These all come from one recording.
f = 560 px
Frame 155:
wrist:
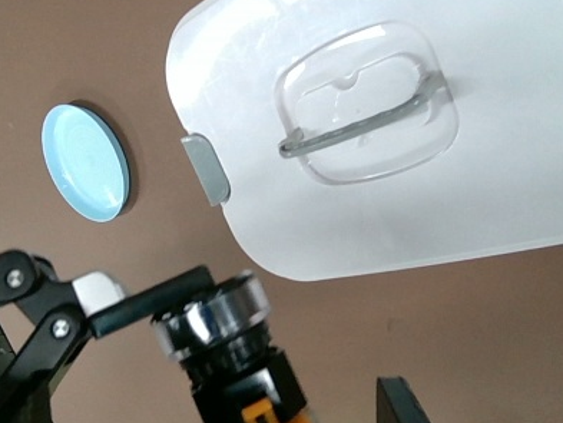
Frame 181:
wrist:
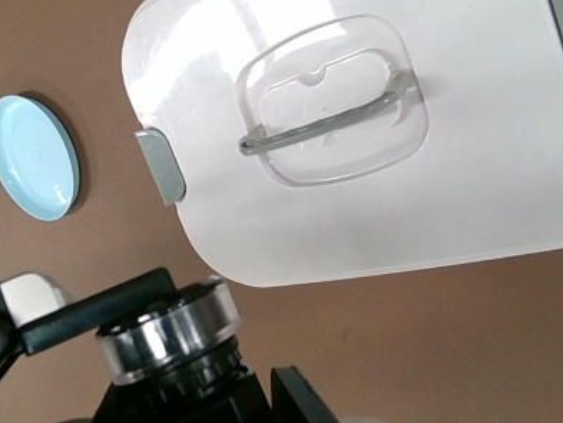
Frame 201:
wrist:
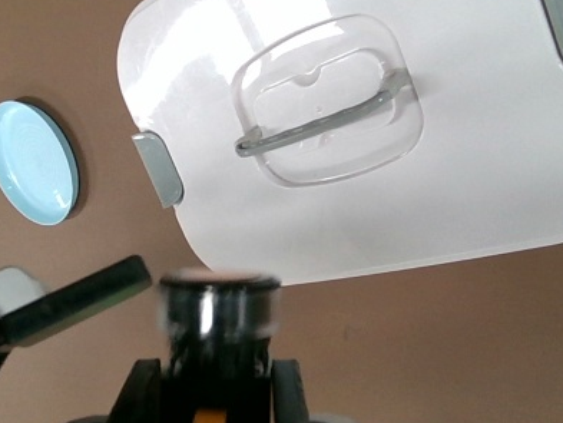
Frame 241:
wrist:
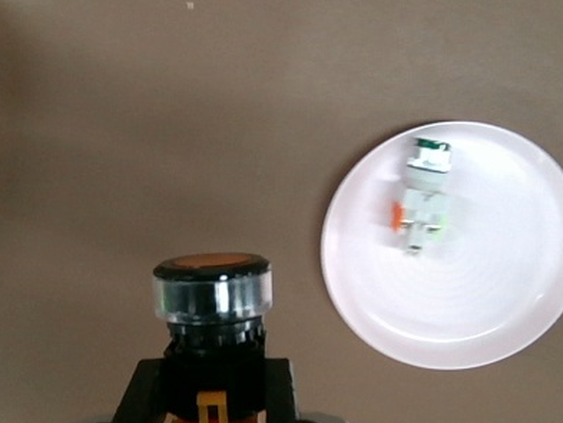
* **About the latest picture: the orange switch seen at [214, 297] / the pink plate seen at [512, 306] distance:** 34.0 centimeters
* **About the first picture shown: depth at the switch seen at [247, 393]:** 16.7 centimeters
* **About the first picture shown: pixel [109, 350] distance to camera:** 104.0 centimeters
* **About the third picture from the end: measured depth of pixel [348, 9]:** 32.8 centimeters
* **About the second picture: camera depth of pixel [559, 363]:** 50.6 centimeters
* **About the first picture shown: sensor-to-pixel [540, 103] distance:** 31.3 centimeters
